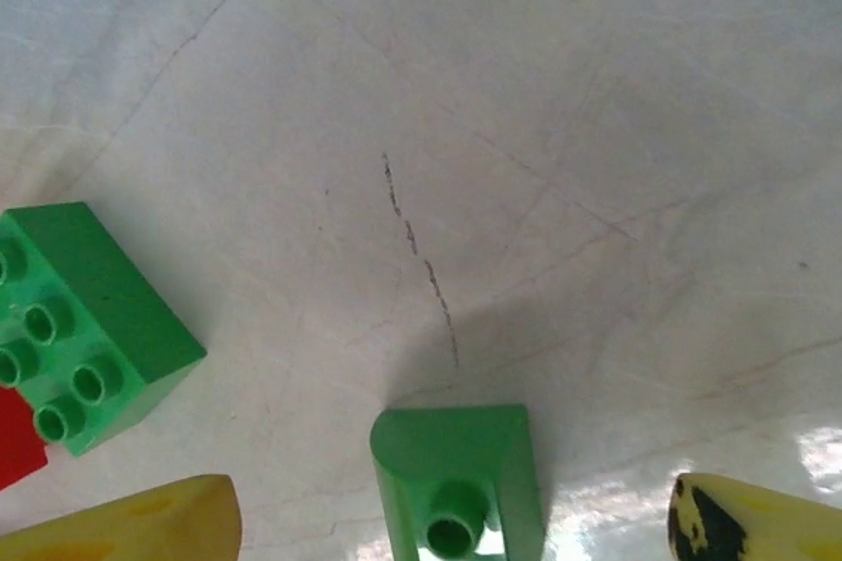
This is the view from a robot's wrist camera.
- What left-right and up-down translation of the end effector aligns it with the green four-stud lego near [78, 327], leaving depth alone, in centimetres?
- Left by 7.8 centimeters, up by 1.0 centimeters
- Advance the TCP 6 centimeters along its approach direction: would it remain short of the green four-stud lego near [78, 327]? Yes or no?
- No
